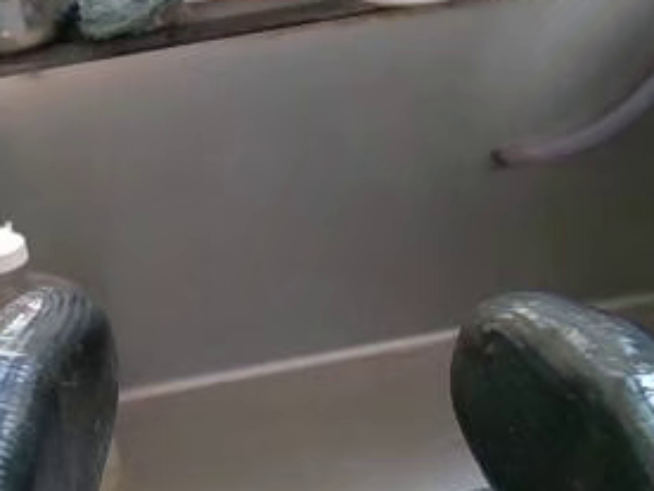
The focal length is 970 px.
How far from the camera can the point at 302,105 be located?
21.49 inches

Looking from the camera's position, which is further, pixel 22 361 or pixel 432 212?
pixel 432 212

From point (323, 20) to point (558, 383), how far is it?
465 mm

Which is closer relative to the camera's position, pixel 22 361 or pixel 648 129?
pixel 22 361

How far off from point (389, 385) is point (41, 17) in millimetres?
296

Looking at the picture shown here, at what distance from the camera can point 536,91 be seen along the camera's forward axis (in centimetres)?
57.2

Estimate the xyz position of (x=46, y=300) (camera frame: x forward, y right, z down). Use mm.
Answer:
(89, -27, 5)

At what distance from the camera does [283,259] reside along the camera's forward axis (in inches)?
22.82

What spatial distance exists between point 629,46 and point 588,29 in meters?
0.027

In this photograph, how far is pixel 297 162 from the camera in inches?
21.99

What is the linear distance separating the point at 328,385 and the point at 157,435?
0.110 metres

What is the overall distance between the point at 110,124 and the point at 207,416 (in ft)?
0.606

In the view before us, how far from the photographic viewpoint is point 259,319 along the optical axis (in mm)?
592

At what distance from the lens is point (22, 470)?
6.3 cm

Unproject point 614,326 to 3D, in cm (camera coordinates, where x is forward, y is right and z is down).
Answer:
(8.6, 2.5, 0.7)

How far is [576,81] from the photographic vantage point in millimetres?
575

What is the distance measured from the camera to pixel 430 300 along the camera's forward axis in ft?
2.005

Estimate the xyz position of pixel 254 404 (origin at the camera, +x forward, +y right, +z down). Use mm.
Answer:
(584, -46, 97)

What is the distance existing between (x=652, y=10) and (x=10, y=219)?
1.265ft

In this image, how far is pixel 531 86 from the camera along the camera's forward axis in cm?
57.1
